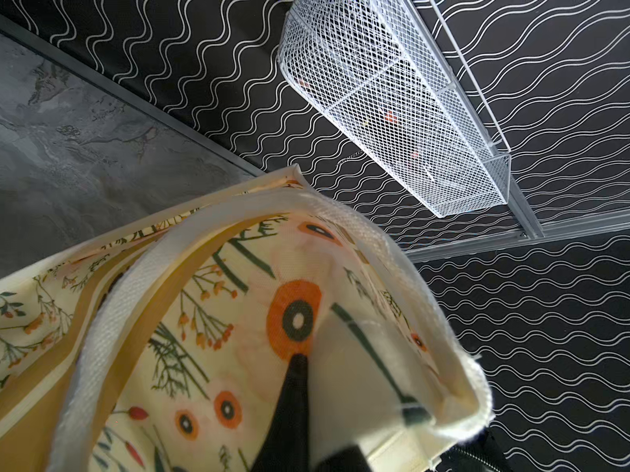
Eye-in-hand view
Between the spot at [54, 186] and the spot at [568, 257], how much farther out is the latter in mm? 352 millimetres
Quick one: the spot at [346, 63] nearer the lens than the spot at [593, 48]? Yes
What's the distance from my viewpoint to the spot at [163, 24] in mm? 362 millimetres
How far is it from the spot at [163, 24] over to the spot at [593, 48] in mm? 589 millimetres
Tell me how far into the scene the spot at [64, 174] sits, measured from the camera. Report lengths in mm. 360 millimetres
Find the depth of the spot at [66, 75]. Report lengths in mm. 381 millimetres
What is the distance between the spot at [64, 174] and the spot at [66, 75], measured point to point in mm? 147 millimetres
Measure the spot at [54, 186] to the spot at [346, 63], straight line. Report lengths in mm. 405 millimetres
